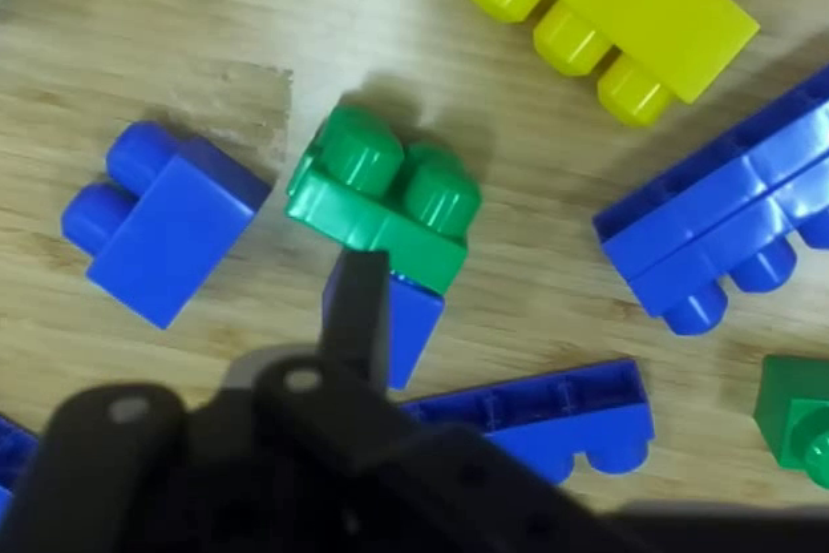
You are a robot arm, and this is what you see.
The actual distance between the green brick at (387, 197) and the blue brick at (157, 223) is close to 91 mm.
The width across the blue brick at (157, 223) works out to 68 mm.
